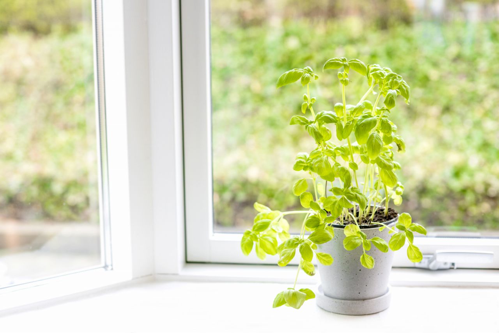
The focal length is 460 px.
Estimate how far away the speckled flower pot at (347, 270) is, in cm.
101.2
